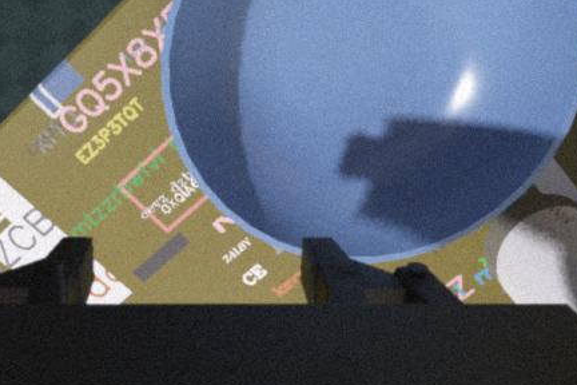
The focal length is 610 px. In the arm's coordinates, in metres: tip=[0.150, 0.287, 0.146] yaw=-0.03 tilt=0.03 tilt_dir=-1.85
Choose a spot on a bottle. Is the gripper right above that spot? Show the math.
Bottle: at (568, 265)
Spot straight below the gripper: (200, 127)
Gap right in the image ~ 0.151 m
Gap up in the image ~ -0.051 m
Image right, in the arm's axes = (cos(yaw), sin(yaw)) = (cos(-0.03), sin(-0.03)) = (1.000, -0.030)
Image up, in the arm's axes = (-sin(yaw), cos(yaw)) = (0.030, 1.000)
Move = gap right * image right + gap up * image up = 0.151 * (1.000, -0.030) + (-0.051) * (0.030, 1.000) = (0.149, -0.056) m
New position = tip + move = (0.150, 0.287) + (0.149, -0.056) = (0.299, 0.231) m
Distance to move = sqrt(0.149**2 + (-0.056)**2) = 0.159 m
Lined up (within 0.02 m)? 0.159 >= 0.02, so no
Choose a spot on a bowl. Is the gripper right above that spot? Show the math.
Bowl: at (377, 48)
Spot straight below the gripper: (200, 127)
Gap right in the image ~ 0.078 m
Gap up in the image ~ 0.029 m
Image right, in the arm's axes = (cos(yaw), sin(yaw)) = (cos(-0.03), sin(-0.03)) = (1.000, -0.030)
Image up, in the arm's axes = (-sin(yaw), cos(yaw)) = (0.030, 1.000)
Move = gap right * image right + gap up * image up = 0.078 * (1.000, -0.030) + 0.029 * (0.030, 1.000) = (0.079, 0.027) m
New position = tip + move = (0.150, 0.287) + (0.079, 0.027) = (0.229, 0.314) m
Distance to move = sqrt(0.079**2 + 0.027**2) = 0.083 m
Lined up (within 0.02 m)? 0.083 >= 0.02, so no
